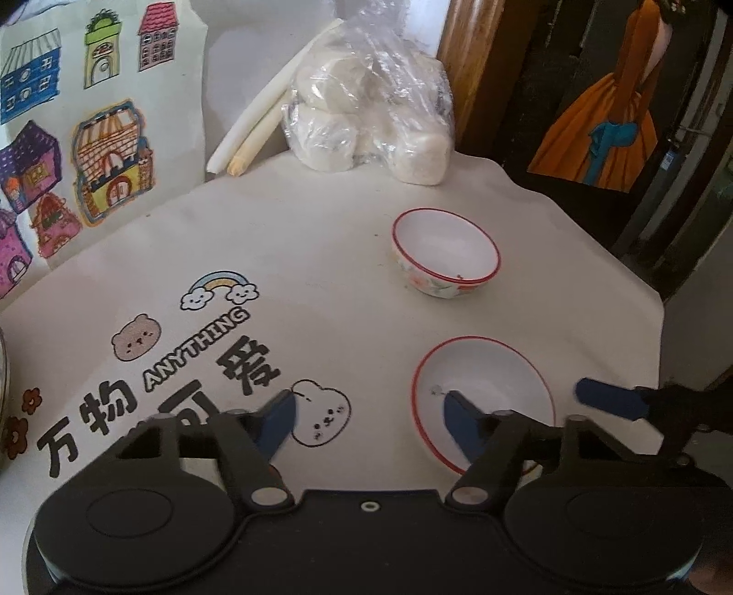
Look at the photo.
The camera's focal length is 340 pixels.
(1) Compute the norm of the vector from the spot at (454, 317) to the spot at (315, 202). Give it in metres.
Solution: That's roughly 0.178 m.
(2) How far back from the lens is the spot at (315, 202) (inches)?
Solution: Approximately 12.8 in.
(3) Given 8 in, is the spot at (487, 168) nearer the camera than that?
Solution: no
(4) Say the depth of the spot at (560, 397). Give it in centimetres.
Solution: About 22.5 cm.
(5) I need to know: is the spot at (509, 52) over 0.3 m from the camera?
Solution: yes
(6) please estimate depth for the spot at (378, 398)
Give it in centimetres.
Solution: Close to 20.5 cm.
